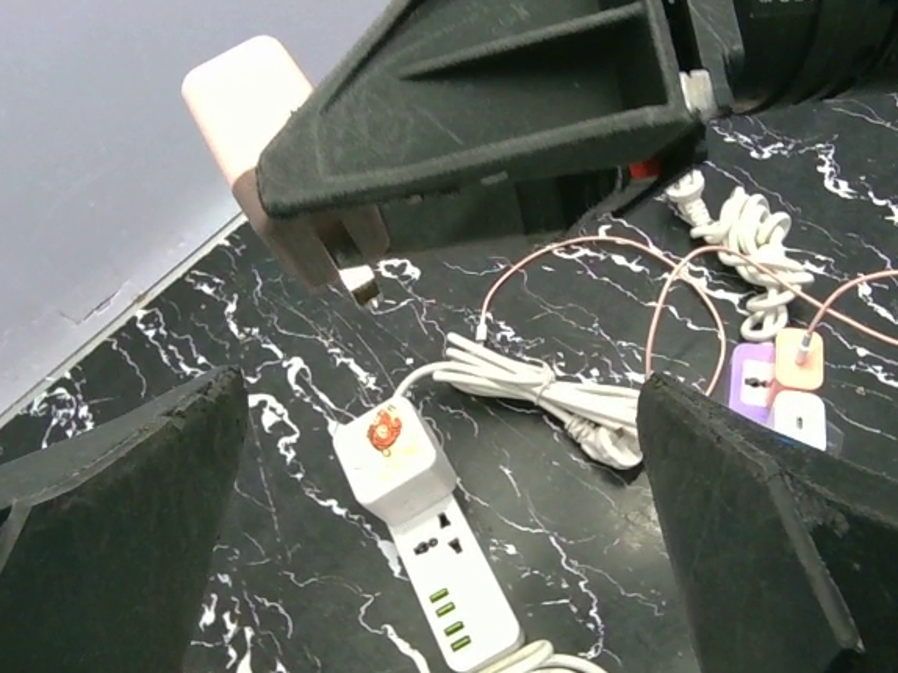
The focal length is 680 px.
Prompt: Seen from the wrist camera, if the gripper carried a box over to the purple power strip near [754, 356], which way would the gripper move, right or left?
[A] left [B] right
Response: B

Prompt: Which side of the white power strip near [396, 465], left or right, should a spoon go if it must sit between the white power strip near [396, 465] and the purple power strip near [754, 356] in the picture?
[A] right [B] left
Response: A

